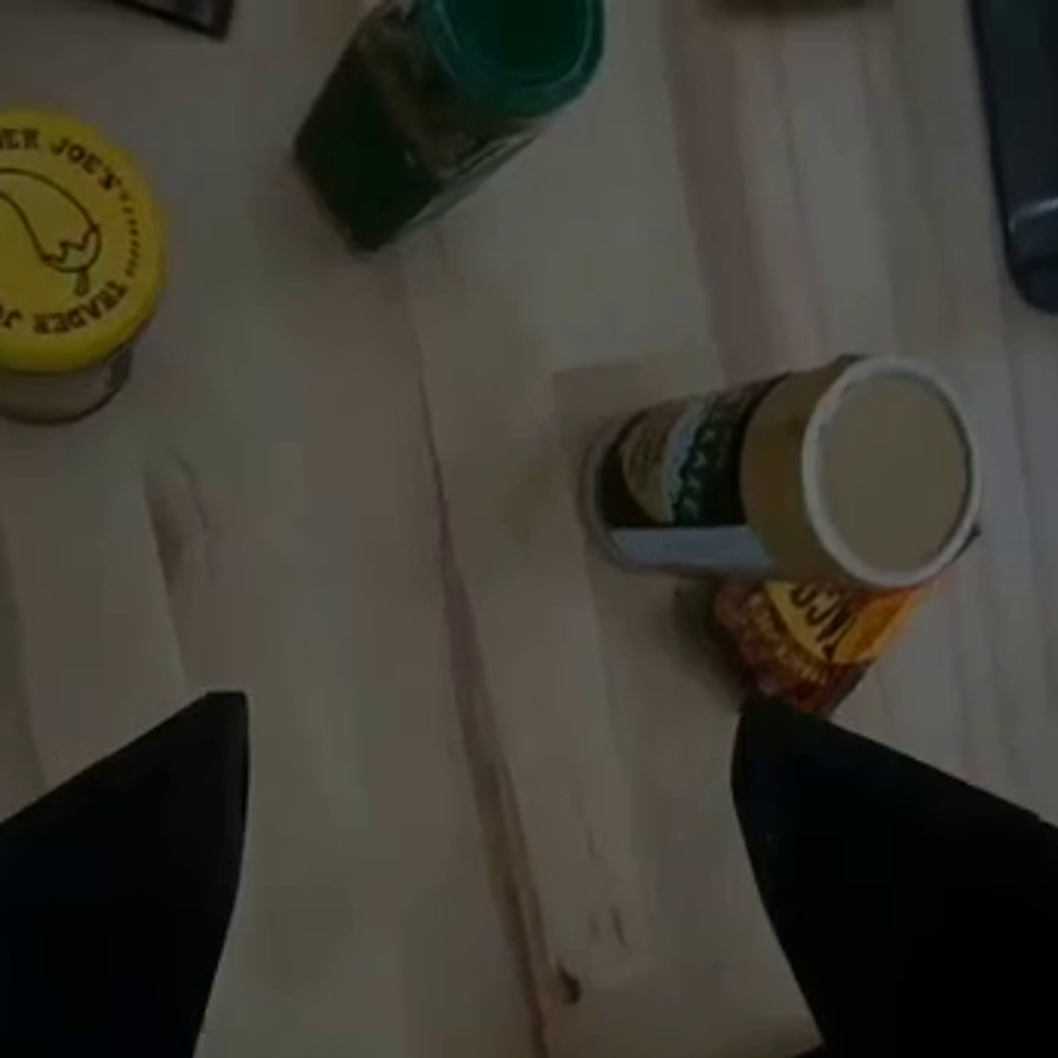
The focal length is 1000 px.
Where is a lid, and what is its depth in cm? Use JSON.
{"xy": [29, 228], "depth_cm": 18.1}
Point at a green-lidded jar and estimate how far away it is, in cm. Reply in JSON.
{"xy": [458, 72], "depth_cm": 21.2}
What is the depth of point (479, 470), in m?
0.329
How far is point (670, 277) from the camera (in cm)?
35.2
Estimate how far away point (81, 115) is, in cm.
28.7
